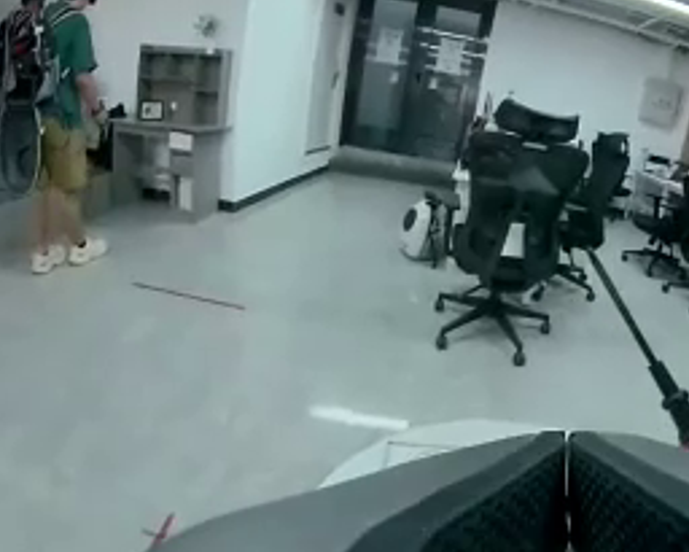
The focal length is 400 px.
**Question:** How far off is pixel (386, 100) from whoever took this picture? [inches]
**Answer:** 197.3 in, roughly.

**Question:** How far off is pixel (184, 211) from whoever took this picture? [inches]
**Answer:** 131.6 in, roughly.

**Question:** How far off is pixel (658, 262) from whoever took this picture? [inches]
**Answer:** 112.6 in, roughly.

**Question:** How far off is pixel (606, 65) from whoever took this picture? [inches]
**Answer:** 147.4 in, roughly.

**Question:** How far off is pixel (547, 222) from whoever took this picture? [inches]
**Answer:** 63.4 in, roughly.

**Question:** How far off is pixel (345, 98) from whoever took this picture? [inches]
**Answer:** 203.8 in, roughly.

